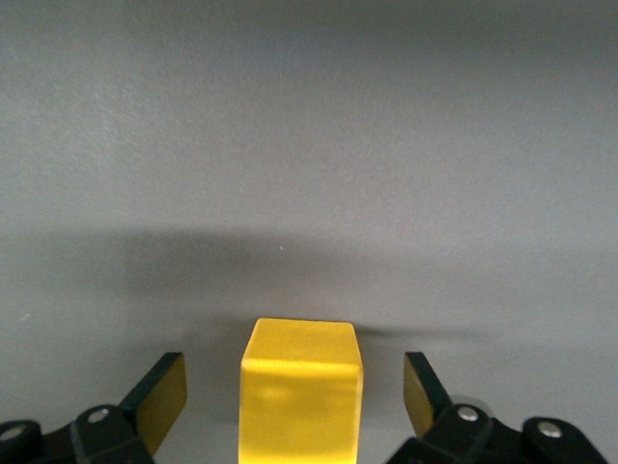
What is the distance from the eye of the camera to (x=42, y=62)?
179 millimetres

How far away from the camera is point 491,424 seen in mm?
102

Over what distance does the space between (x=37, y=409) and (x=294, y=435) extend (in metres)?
0.15

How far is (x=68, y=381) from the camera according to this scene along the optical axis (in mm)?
197

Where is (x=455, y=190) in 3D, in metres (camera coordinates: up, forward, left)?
(0.022, 0.189, -0.073)

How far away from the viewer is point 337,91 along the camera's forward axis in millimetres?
183

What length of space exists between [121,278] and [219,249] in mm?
53

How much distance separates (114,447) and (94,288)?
0.413ft

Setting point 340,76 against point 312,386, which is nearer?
point 312,386

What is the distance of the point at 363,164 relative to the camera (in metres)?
0.19

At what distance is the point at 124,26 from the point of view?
178 mm

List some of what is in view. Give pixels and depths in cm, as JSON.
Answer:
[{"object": "block", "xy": [301, 391], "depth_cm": 14.6}]

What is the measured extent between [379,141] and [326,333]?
97 millimetres

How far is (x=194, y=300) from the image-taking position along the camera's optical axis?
19.3 centimetres

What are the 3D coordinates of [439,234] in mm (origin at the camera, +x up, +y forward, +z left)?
(0, 191, -66)

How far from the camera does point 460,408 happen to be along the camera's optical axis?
4.21 inches

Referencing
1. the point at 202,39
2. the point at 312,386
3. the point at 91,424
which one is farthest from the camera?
the point at 202,39

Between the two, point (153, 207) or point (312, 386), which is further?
point (153, 207)
